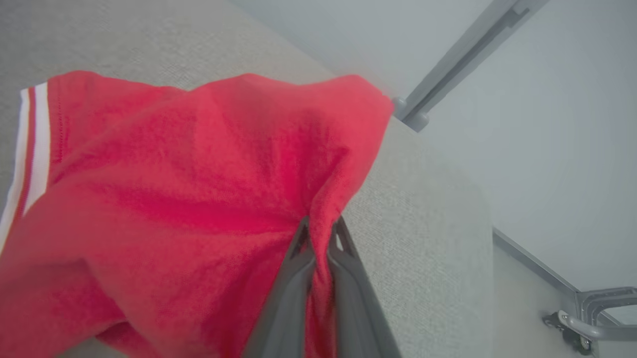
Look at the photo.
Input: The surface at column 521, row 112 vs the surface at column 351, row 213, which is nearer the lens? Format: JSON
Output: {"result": "surface at column 351, row 213"}
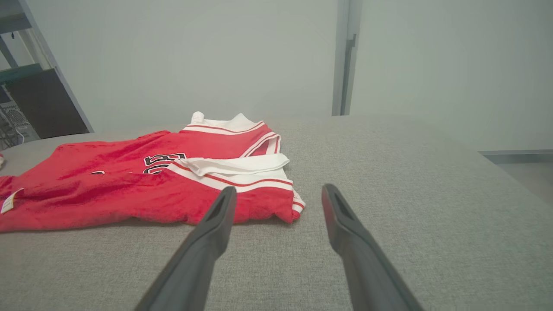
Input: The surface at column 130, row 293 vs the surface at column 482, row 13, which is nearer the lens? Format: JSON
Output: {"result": "surface at column 130, row 293"}
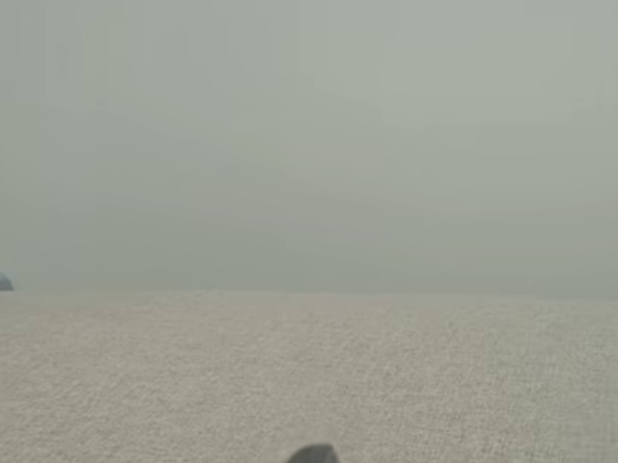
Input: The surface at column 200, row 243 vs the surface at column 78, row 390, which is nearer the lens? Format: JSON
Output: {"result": "surface at column 78, row 390"}
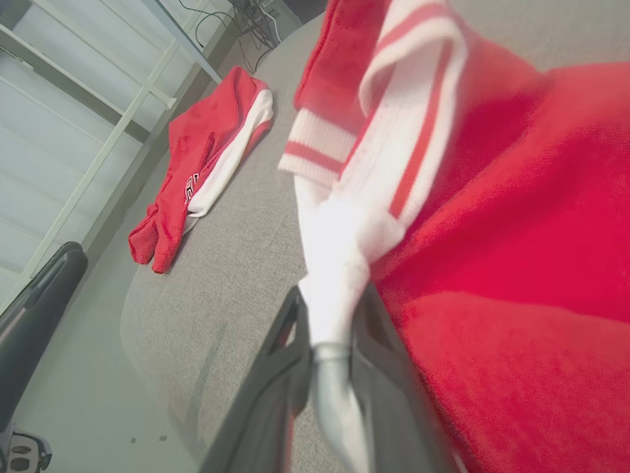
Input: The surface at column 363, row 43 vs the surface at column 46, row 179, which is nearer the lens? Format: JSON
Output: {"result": "surface at column 363, row 43"}
